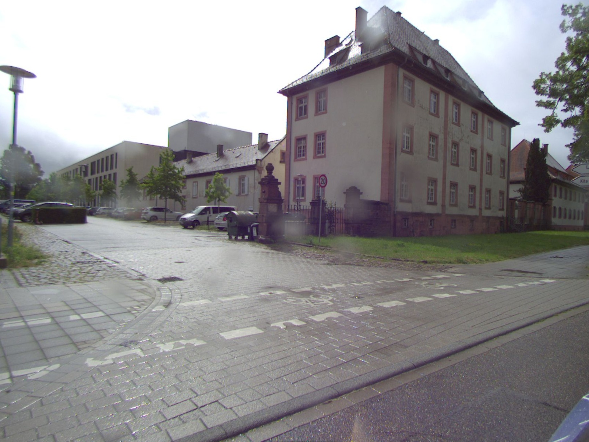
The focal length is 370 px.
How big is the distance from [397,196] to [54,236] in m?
19.8

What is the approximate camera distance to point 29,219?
30.6 metres

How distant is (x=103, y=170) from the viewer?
7852 cm

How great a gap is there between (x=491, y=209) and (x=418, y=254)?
88.2 ft

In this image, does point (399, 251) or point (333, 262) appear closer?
point (333, 262)

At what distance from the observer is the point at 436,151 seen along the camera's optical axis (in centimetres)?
2826

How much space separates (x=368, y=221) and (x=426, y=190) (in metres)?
7.69

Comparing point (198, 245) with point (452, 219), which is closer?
point (198, 245)

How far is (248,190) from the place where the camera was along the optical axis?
3616cm

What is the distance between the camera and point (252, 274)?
8.42 meters

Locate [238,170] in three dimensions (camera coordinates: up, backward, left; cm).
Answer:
(493, -3739, 567)

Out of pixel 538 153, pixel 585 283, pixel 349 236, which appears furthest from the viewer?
pixel 538 153

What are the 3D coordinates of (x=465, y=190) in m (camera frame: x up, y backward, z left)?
(2.55, -31.66, -14.98)

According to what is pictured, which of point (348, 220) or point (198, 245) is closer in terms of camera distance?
point (198, 245)

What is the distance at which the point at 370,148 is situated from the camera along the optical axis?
2499 cm

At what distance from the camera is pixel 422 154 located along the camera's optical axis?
26560 millimetres

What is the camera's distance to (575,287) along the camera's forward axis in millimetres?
8115

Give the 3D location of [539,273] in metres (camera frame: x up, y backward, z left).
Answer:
(-1.41, -10.14, -6.86)

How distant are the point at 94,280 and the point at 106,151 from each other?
78822 millimetres

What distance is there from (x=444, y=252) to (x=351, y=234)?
7.79 m

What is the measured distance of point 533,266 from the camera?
11.5 meters

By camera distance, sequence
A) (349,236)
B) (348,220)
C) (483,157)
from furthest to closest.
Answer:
(483,157)
(348,220)
(349,236)

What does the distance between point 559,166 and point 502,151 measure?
32005 mm
